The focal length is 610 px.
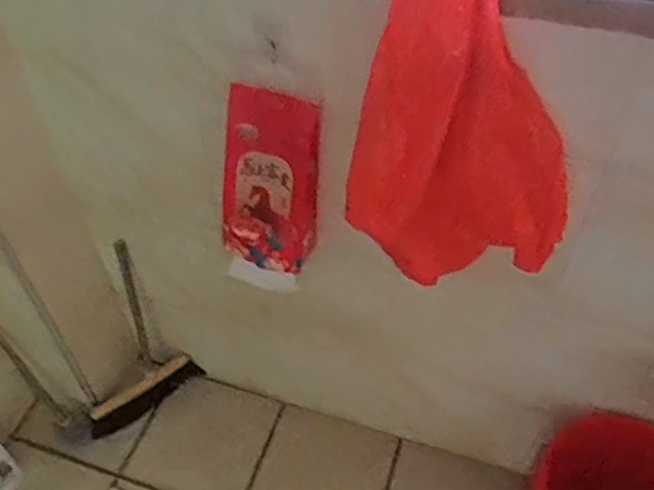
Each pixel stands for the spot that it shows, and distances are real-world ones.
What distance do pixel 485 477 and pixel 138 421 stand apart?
2.802 ft

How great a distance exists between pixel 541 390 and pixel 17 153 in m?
1.133

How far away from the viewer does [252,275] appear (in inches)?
42.51

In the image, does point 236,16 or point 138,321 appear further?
point 138,321

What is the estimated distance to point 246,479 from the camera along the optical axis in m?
1.476

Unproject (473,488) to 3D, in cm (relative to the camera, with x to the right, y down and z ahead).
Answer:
(34.3, 56.8, 143.1)

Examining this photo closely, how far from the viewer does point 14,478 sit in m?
1.376

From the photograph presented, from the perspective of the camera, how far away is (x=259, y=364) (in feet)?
4.887

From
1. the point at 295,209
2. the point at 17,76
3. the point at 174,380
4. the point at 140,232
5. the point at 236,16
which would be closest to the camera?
the point at 236,16

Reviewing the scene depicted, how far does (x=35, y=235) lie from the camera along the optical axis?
134.9cm

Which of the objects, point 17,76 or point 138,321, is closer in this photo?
point 17,76

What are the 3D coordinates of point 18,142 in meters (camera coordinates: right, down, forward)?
(-0.600, -0.199, 1.192)

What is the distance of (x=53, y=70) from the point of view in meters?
1.062

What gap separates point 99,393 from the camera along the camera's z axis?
1504mm

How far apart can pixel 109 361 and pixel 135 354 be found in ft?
0.211

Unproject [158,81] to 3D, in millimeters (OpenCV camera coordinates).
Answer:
(-273, -265, 992)

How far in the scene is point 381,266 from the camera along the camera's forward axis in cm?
110.0

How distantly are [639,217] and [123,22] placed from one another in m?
0.859

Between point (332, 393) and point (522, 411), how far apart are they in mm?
444

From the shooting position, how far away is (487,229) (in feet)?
2.821

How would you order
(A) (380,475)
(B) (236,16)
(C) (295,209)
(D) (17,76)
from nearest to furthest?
(B) (236,16)
(C) (295,209)
(D) (17,76)
(A) (380,475)

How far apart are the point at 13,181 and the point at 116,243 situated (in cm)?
23.9

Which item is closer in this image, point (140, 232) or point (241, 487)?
point (140, 232)
